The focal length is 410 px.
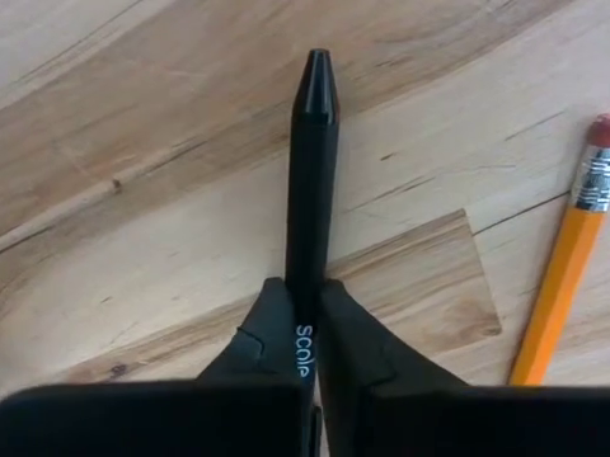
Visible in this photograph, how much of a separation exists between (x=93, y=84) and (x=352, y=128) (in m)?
0.047

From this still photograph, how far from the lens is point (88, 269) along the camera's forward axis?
89mm

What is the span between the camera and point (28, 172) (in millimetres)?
79

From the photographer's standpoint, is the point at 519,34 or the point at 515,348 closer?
the point at 519,34

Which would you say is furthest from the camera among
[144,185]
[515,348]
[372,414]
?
[515,348]

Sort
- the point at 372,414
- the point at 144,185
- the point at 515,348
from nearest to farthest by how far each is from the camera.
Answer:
the point at 372,414, the point at 144,185, the point at 515,348

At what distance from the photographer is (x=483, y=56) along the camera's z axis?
6.8 centimetres

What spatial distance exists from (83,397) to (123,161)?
5.5 cm

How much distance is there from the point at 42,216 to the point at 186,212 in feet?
0.104

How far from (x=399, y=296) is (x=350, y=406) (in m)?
0.035

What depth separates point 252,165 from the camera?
0.260 ft

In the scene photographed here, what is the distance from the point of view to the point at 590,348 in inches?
4.07

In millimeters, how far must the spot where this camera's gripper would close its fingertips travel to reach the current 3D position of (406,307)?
25

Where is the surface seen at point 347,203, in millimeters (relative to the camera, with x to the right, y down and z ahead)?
(8, -5, 83)

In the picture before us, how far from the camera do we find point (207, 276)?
9.0 centimetres

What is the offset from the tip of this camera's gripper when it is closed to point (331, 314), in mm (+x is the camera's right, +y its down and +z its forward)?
(3, -3, -26)

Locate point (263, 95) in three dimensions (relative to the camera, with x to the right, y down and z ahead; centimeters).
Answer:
(-0.7, -2.4, 7.3)

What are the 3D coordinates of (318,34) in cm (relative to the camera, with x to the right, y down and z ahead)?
(0.2, -3.2, 6.8)

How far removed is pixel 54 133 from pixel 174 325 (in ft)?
0.160

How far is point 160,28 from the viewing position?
0.220ft

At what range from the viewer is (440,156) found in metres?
0.078

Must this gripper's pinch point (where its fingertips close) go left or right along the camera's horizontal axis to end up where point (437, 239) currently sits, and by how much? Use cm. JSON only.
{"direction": "right", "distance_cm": 2.6}

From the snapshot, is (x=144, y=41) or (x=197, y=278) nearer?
(x=144, y=41)

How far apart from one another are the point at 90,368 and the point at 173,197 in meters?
0.057

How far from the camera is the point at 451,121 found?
0.244ft

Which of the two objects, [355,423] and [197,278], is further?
[197,278]
